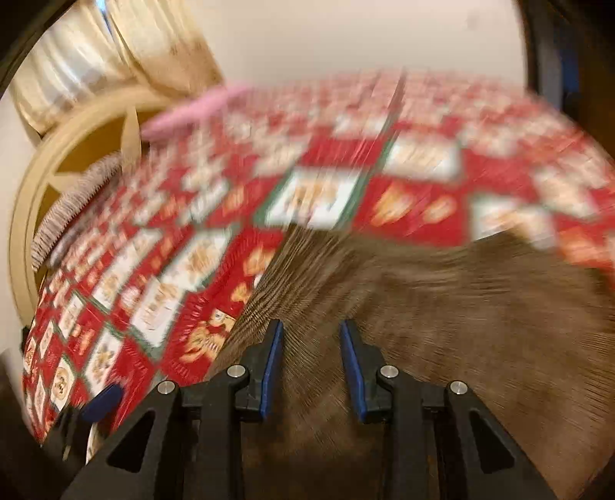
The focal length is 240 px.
how far away is the spot at pixel (x=241, y=95) from the camera in this shot
Measure in centimetres. Just the number.
98.8
How do the spot at pixel (x=420, y=120) and the spot at pixel (x=360, y=201) compare, which is closer to the camera?
spot at pixel (x=360, y=201)
From this vantage point, how far off is the spot at pixel (x=364, y=327) in centimetres? Just the number.
11.1
Are the camera and the spot at pixel (x=176, y=252) separated by more than 30 centimetres?
no
distance from the spot at pixel (x=298, y=439) to the spot at pixel (x=364, y=327) in centimetres? Just the number.
6.3
Could you tell me how far apart the spot at pixel (x=360, y=201) and the spot at pixel (x=241, y=95) really are in centimetres? Just the number.
124.2
Distance of the spot at pixel (x=314, y=466) from the lens in centimetres? Just the number.
7.5
